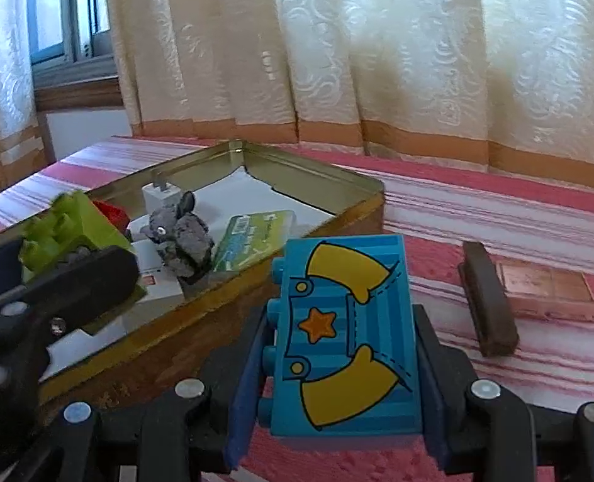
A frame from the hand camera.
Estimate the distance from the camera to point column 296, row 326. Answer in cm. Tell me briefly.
Depth: 10.5 centimeters.
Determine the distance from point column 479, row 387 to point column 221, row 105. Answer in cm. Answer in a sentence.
It's about 53.1 centimeters.
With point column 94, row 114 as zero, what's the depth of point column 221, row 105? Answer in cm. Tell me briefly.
Estimated -20.3 centimeters.
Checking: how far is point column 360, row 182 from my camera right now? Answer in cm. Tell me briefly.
29.7 centimeters, roughly.
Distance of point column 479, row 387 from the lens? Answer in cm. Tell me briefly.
Maybe 7.6 centimeters.
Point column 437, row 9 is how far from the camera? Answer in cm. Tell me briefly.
Looks like 32.8 centimeters.
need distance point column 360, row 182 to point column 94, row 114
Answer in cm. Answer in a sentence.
It comes to 70.1 centimeters.
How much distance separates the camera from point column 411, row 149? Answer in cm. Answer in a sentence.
The camera is 44.6 centimeters from point column 411, row 149.
